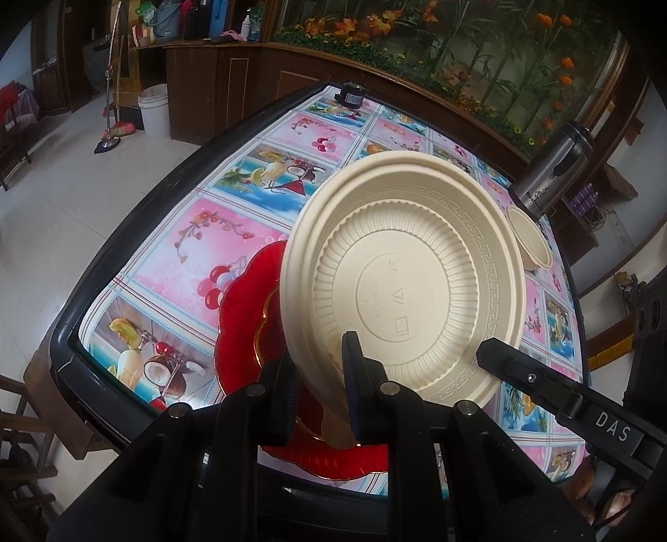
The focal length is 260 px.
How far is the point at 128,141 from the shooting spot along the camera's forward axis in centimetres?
133.2

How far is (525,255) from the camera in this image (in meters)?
0.330

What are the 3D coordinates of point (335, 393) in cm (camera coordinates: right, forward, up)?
(0.6, 10.1, -5.1)

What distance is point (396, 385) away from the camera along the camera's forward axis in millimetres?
78

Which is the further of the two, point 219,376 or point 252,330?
point 252,330

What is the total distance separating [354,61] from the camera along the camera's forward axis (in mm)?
947

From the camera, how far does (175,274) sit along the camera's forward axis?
21.8cm

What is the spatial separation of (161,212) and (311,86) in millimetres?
535

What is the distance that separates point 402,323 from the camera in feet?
0.485

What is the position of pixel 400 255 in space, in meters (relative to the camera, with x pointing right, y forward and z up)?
(0.049, 0.153, 0.011)

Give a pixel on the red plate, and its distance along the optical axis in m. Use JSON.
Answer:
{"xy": [244, 313], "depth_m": 0.179}

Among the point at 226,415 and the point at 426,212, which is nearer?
the point at 226,415

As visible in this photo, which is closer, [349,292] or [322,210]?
[322,210]

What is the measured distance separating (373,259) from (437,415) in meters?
0.098

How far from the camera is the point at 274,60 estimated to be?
101.5 centimetres

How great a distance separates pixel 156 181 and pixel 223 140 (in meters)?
1.213

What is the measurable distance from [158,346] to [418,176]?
22.7 centimetres

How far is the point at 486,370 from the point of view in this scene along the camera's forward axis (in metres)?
0.116
